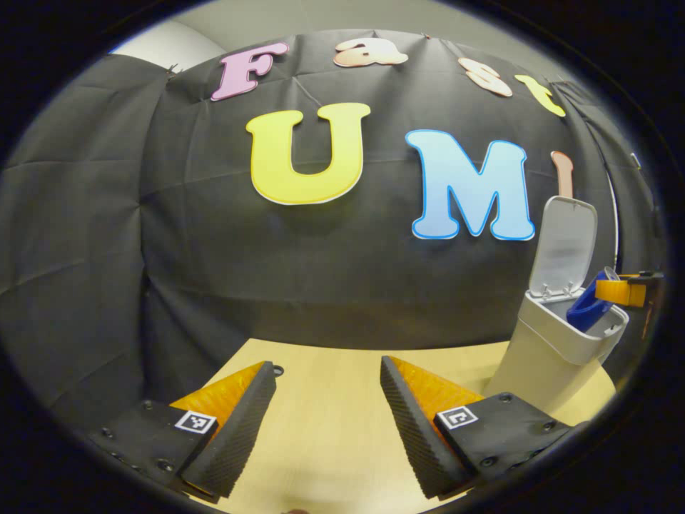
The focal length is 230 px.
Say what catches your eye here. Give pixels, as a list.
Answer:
- small square black-and-white coded marker [195, 422]

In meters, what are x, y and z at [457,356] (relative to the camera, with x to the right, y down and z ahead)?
(0.351, 0.332, 0.560)

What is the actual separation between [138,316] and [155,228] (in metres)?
0.39

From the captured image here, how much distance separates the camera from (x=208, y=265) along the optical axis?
630 mm

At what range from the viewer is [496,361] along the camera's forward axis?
49.6cm

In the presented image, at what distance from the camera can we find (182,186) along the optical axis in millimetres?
593

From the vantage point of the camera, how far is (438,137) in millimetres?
501

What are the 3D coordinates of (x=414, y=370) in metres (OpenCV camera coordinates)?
(0.046, 0.079, 0.119)

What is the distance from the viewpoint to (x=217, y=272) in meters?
0.63

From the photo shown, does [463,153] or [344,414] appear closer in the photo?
[344,414]

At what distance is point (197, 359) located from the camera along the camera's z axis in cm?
71.4

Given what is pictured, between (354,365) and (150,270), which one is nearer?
(354,365)

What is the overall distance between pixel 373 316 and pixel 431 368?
0.793ft

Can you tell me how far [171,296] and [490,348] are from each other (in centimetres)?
114.2

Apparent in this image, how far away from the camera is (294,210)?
0.57 meters

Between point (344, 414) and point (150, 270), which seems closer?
point (344, 414)

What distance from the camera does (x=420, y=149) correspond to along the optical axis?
514 mm

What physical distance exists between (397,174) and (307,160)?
9.34 inches
